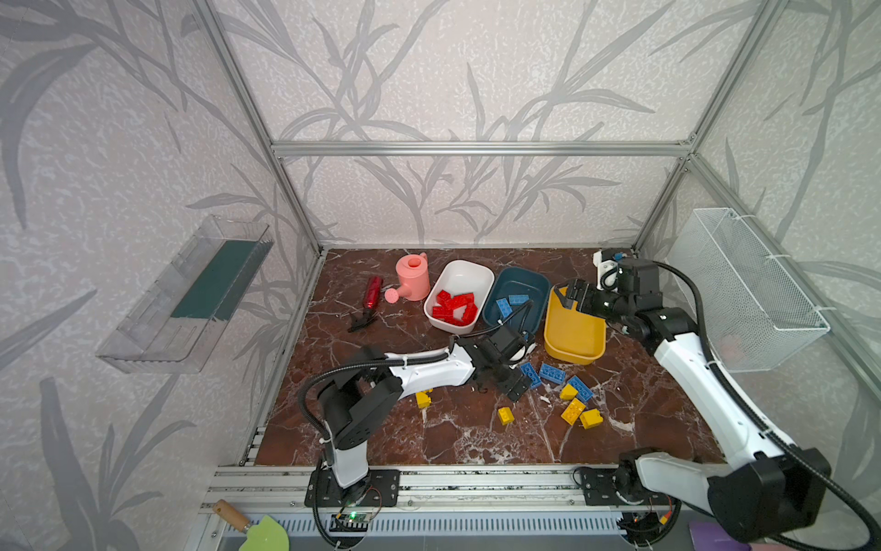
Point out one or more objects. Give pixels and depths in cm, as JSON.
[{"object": "red square lego", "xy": [443, 297], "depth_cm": 103.9}, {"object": "yellow lego right small", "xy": [568, 392], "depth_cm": 86.9}, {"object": "yellow lego right long", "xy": [571, 413], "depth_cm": 84.9}, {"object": "red handled tool", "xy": [373, 287], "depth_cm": 106.1}, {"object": "pink watering can", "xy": [413, 271], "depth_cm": 101.3}, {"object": "yellow lego", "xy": [506, 416], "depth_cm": 82.9}]
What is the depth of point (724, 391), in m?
0.45
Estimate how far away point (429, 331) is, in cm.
101.6
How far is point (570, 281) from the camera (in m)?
0.70
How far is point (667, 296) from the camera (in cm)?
111.7
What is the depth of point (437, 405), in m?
0.87
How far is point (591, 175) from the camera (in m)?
1.06
